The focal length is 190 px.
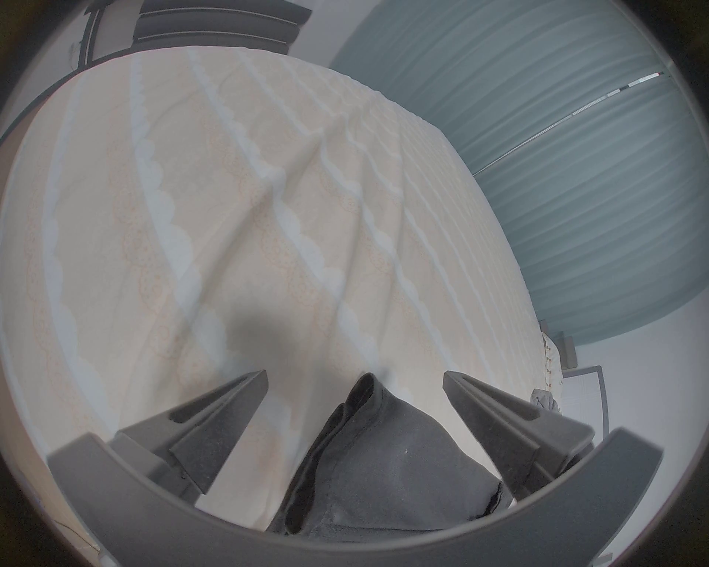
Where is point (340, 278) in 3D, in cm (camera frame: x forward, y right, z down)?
(13.3, -0.9, -0.3)

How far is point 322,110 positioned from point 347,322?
0.911 ft

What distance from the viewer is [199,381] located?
7.0cm

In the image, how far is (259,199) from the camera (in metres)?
0.11

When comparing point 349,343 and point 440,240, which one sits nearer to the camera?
point 349,343

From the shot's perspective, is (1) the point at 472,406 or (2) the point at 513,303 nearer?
(1) the point at 472,406

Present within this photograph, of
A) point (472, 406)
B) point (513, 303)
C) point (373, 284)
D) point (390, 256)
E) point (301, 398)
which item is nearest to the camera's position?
point (472, 406)

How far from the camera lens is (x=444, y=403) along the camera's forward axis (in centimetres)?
16.5

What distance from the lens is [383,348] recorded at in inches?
5.57

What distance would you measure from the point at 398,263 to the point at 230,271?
0.14 metres

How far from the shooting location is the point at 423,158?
36.2 centimetres

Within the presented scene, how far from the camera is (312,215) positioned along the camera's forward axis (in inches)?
5.45

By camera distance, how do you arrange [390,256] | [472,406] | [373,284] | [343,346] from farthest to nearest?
[390,256] > [373,284] > [343,346] > [472,406]

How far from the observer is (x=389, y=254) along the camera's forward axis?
0.569ft

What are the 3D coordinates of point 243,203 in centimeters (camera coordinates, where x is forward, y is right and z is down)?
(10.2, -6.8, -4.9)

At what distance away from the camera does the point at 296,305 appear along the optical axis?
0.11 meters

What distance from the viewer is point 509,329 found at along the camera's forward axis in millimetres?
376

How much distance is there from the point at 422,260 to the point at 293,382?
0.596 feet

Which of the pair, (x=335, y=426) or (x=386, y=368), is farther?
(x=386, y=368)

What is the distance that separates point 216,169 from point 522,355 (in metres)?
0.73

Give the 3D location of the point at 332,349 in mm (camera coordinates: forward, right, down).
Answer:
(117, -13, 41)

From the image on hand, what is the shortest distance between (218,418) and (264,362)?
0.142 ft

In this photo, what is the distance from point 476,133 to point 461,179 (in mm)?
849
